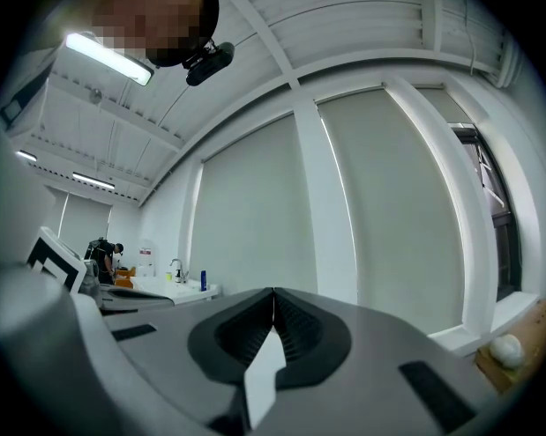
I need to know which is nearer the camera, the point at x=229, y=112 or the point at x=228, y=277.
point at x=228, y=277

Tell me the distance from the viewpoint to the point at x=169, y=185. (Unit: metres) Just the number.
2.22

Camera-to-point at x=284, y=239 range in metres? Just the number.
0.99

